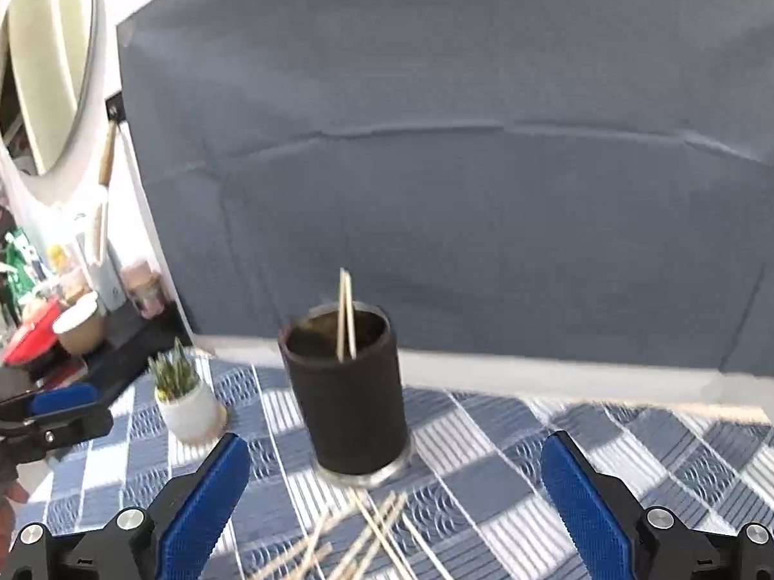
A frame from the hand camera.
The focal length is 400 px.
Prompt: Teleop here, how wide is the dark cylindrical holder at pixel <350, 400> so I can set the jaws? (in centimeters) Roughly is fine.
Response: 10

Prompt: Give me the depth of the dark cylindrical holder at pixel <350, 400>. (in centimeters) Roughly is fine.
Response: 34

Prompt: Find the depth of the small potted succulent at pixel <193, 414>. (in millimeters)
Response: 440

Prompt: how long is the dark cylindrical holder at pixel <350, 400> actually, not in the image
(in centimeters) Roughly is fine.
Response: 20

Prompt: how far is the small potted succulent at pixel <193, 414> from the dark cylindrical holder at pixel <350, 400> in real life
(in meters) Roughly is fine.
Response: 0.24

